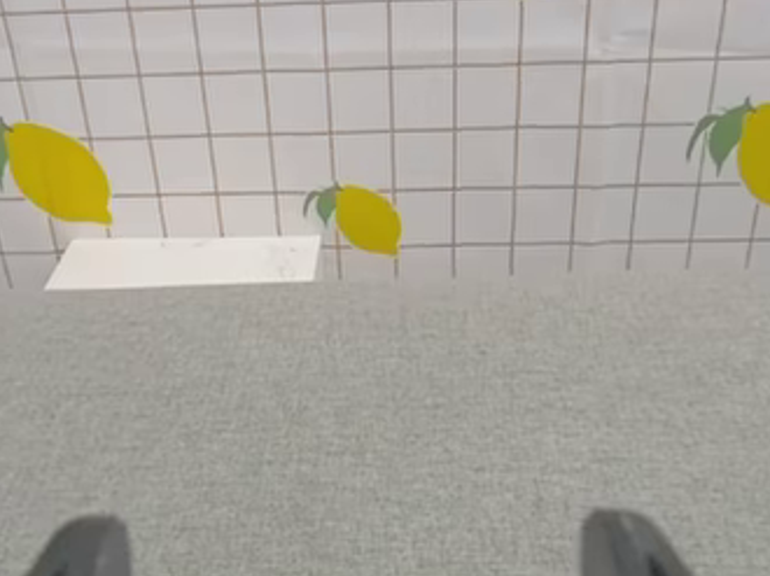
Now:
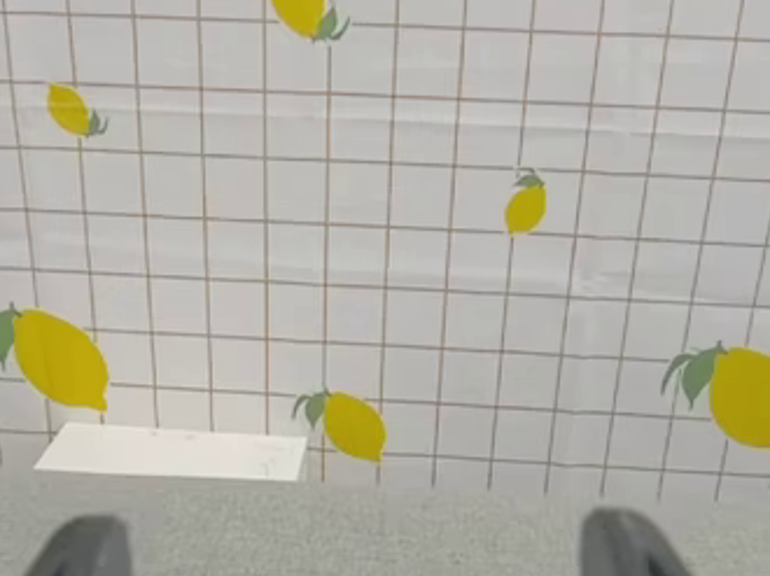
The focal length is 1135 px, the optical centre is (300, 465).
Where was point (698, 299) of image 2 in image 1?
[724, 53]
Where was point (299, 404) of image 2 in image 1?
[310, 201]
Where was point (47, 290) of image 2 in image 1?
[36, 100]
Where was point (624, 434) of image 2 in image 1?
[649, 206]
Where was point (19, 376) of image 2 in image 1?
[18, 195]
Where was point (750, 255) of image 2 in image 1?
out of view
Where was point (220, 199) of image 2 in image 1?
out of view
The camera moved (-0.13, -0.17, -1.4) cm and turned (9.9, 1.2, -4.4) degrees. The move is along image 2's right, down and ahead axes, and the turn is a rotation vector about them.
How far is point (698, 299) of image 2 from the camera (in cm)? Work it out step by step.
Same point in image 1: (724, 53)
Lens distortion: small
Corrected for the turn = (724, 53) rotated by (-9.9, -1.2, 4.4) degrees = (701, 296)
Shift in x = 701 − 698 = 3 px, too small to triangulate
Depth by eye ≈ 89.2 cm
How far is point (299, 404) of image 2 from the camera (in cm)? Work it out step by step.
Same point in image 1: (310, 201)
Lens distortion: small
Corrected for the turn = (310, 201) rotated by (-9.9, -1.2, 4.4) degrees = (299, 402)
Shift in y = 402 − 404 = -2 px, too small to triangulate
Depth by eye ≈ 96.9 cm
